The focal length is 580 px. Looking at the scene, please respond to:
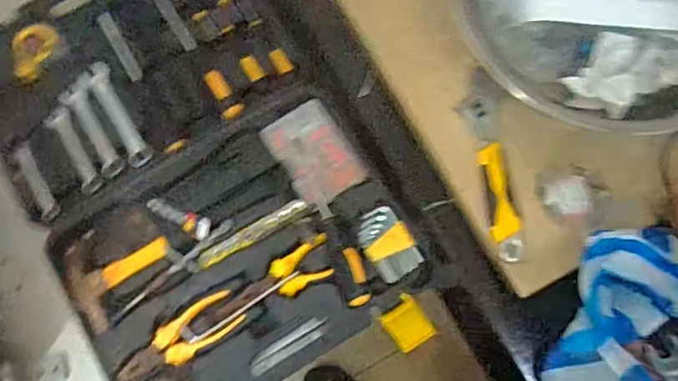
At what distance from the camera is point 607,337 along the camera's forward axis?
53.7 centimetres

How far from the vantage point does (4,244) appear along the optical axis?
66.6cm

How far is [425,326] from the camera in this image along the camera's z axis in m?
0.656

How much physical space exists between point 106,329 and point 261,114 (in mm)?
289

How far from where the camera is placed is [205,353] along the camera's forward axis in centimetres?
61.5

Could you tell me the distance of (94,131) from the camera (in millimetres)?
674

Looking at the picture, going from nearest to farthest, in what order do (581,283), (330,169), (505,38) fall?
1. (581,283)
2. (505,38)
3. (330,169)

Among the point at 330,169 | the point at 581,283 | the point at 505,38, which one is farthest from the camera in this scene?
the point at 330,169

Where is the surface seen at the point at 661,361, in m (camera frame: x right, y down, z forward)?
(0.302, 0.160, 0.542)

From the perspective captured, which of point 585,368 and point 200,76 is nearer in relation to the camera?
point 585,368

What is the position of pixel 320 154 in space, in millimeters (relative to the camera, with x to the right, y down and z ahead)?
(-21, -41, 658)

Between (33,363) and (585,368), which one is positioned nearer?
(585,368)

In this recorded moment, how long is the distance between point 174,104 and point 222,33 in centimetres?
10.6

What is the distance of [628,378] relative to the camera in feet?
1.653

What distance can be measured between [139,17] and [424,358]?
0.786 metres

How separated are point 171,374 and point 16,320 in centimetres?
18.9

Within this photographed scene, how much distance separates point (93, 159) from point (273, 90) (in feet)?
0.727

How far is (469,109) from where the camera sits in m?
0.597

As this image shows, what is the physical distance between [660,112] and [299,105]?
0.378 metres

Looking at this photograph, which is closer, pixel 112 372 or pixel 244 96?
pixel 112 372

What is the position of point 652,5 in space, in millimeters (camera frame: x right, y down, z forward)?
(302, -178, 558)

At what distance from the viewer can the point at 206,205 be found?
65.1 centimetres

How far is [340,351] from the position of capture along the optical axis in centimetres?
137.5
